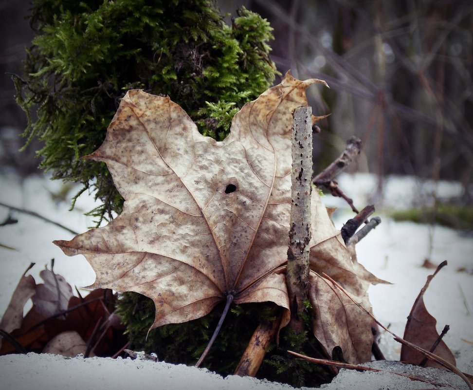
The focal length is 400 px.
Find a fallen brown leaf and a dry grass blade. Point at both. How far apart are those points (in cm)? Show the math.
Fallen brown leaf: pixel (207, 211), depth ≈ 22.6 cm
Dry grass blade: pixel (359, 368), depth ≈ 21.3 cm
Gap across the image ≈ 11.6 cm
Depth gap = 22.6 - 21.3 = 1.3 cm
Distance = √(gap across the image² + depth gap²) = √(11.6² + 1.3²) = 11.7 cm
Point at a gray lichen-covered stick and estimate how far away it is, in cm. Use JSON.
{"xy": [300, 213], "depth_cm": 20.8}
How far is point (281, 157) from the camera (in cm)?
24.4
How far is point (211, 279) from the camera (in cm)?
22.3
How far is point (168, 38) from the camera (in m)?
0.269
